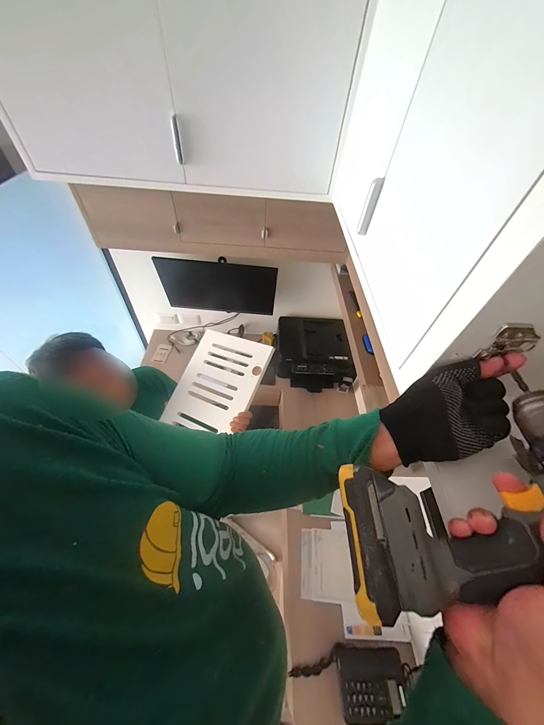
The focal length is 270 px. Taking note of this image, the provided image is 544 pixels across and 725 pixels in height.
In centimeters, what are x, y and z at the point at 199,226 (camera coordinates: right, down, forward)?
(-24.9, -46.9, 93.2)

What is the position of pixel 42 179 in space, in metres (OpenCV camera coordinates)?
(-0.649, -0.516, 0.762)

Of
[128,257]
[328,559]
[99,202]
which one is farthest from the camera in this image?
[128,257]

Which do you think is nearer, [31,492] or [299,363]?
[31,492]

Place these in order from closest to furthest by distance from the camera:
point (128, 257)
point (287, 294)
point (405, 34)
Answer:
point (405, 34) < point (128, 257) < point (287, 294)

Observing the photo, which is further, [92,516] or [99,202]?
[99,202]

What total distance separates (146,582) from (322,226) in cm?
101.1

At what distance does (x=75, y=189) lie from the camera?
2.719 feet

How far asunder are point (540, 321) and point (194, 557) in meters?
0.53

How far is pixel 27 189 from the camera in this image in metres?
0.75

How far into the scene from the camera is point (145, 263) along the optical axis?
1.18 m

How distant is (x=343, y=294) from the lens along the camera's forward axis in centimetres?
115.0

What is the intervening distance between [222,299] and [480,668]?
1.38 meters

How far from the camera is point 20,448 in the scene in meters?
0.16

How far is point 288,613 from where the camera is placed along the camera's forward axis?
92.7 centimetres

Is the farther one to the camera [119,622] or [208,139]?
[208,139]

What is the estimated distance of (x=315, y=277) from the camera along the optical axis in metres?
1.21

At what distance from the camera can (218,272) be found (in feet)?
3.97

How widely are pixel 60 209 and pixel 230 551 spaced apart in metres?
1.07

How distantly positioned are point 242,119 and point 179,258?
2.117 feet

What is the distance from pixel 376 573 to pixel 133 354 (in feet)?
5.07

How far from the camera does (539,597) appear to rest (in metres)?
0.17

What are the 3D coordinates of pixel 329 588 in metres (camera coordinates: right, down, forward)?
(0.202, 0.795, 0.949)
